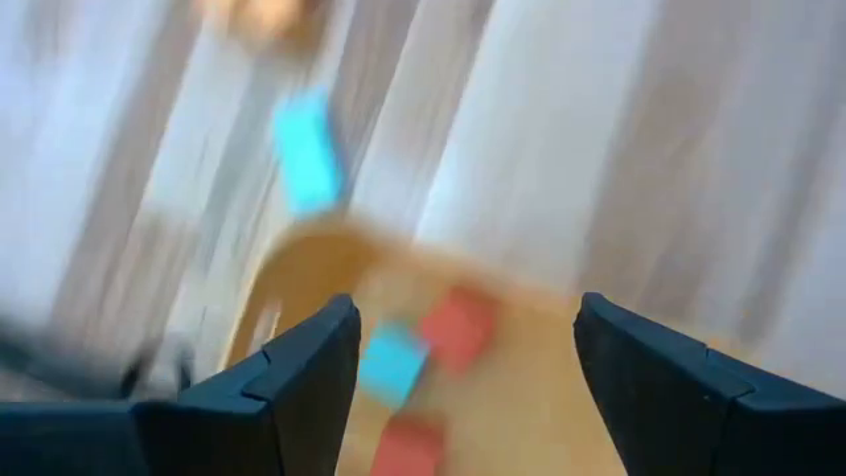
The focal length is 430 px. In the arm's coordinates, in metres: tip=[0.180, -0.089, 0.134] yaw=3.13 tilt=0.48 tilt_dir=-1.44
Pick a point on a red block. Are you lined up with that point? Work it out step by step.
Red block: at (456, 328)
Spot straight below the gripper: (463, 305)
Offset right in the image: about -0.003 m
Offset up in the image: about -0.011 m
Image right, in the arm's axes = (cos(yaw), sin(yaw)) = (cos(3.13), sin(3.13)) = (-1.000, 0.012)
Image up, in the arm's axes = (-sin(yaw), cos(yaw)) = (-0.012, -1.000)
Move = offset right * image right + offset up * image up = -0.003 * (-1.000, 0.012) + (-0.011) * (-0.012, -1.000) = (0.003, 0.011) m
New position = tip + move = (0.180, -0.089) + (0.003, 0.011) = (0.183, -0.078) m
Length of the move = sqrt(0.003^2 + 0.011^2) = 0.011 m
Lined up (within 0.02 m)? 0.011 < 0.02, so yes
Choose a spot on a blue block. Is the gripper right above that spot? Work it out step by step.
Blue block: at (398, 351)
Spot straight below the gripper: (463, 305)
Offset right in the image: about -0.035 m
Offset up in the image: about -0.024 m
Image right, in the arm's axes = (cos(yaw), sin(yaw)) = (cos(3.13), sin(3.13)) = (-1.000, 0.012)
Image up, in the arm's axes = (-sin(yaw), cos(yaw)) = (-0.012, -1.000)
Move = offset right * image right + offset up * image up = -0.035 * (-1.000, 0.012) + (-0.024) * (-0.012, -1.000) = (0.035, 0.024) m
New position = tip + move = (0.180, -0.089) + (0.035, 0.024) = (0.215, -0.065) m
Length of the move = sqrt(0.035^2 + 0.024^2) = 0.042 m
Lined up (within 0.02 m)? 0.042 >= 0.02, so no
